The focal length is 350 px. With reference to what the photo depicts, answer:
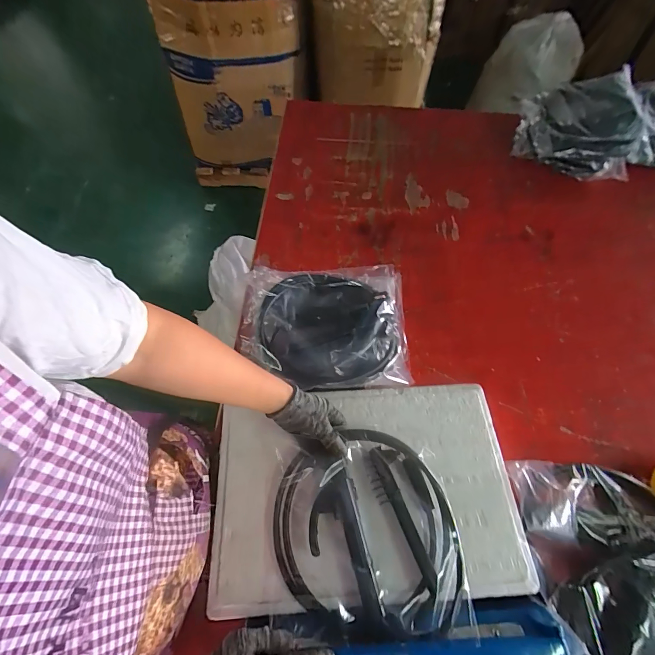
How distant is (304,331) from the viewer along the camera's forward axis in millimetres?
599

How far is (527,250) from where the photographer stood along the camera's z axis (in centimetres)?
84.0

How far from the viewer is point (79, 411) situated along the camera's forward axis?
0.198 metres

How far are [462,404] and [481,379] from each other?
0.380ft

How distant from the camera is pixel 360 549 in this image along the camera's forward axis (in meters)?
0.440

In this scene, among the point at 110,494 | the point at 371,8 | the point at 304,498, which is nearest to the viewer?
the point at 110,494

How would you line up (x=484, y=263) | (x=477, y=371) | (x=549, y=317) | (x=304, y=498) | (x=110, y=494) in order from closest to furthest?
(x=110, y=494)
(x=304, y=498)
(x=477, y=371)
(x=549, y=317)
(x=484, y=263)

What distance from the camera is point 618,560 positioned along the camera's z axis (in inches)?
18.64

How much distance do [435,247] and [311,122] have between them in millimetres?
551

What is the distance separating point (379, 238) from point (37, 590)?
78.0 centimetres

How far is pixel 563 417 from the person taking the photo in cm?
62.4

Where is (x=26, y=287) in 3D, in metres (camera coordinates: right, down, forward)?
(-0.186, -0.024, 0.213)

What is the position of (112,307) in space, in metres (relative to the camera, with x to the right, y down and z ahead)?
(-0.182, -0.017, 0.292)

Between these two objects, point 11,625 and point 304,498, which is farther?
point 304,498

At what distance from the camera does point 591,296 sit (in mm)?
756

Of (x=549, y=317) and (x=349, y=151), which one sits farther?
(x=349, y=151)

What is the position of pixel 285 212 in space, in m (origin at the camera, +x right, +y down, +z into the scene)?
(-0.107, -0.290, 0.873)

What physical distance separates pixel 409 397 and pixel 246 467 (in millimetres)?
279

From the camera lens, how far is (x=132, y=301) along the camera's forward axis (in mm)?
321

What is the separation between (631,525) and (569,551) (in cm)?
10.6

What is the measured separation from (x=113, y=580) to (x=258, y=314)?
0.393 m

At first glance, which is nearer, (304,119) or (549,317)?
(549,317)

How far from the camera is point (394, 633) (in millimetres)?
401
